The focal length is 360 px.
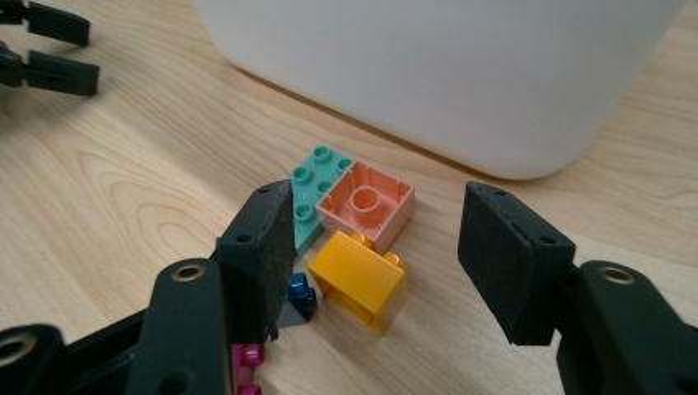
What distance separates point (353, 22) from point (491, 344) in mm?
139

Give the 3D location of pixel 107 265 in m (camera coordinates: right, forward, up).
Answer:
(-0.123, 0.182, -0.035)

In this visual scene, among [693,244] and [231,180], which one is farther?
[231,180]

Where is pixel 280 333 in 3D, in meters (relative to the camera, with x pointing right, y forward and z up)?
(-0.029, 0.151, -0.058)

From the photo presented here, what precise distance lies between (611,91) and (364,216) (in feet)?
0.328

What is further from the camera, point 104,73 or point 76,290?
point 104,73

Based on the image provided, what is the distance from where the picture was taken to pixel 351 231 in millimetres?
149

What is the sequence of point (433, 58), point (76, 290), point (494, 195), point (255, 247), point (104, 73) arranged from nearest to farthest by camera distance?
point (255, 247) → point (494, 195) → point (433, 58) → point (76, 290) → point (104, 73)

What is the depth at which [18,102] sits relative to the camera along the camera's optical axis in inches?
10.92

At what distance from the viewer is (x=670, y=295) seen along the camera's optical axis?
0.138 meters

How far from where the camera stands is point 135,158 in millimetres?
224

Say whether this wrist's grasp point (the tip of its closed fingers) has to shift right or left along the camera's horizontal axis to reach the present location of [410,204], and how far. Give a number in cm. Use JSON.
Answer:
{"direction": "right", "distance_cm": 1.9}

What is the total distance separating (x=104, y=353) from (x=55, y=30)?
1.153 feet

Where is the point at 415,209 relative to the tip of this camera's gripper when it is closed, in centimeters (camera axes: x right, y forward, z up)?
(2.4, 6.3, 0.0)

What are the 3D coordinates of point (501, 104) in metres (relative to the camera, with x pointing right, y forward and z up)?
(0.057, 0.134, 0.035)

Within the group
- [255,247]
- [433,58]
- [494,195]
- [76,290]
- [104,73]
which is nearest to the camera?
[255,247]

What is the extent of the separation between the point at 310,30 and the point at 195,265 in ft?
0.438

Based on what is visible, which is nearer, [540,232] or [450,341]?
[540,232]

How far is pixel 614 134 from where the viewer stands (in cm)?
18.3

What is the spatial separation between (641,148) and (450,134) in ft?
0.329

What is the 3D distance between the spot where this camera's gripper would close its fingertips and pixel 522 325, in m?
0.051

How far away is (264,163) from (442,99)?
0.349ft

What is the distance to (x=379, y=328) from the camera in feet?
0.443

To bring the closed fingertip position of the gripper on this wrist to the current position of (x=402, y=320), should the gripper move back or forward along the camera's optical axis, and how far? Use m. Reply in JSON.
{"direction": "forward", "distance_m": 0.035}

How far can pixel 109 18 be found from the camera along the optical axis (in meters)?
0.335

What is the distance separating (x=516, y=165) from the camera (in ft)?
0.514

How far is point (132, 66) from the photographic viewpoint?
0.933 feet
